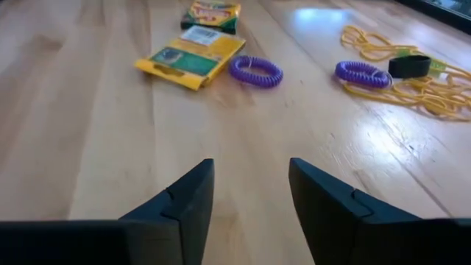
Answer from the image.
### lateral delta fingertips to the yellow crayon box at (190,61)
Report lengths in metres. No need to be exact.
left 0.05 m

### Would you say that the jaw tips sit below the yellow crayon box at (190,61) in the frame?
yes

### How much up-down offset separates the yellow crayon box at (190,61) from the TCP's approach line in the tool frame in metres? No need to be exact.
up 0.04 m

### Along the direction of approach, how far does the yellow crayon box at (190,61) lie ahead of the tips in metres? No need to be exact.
approximately 0.15 m

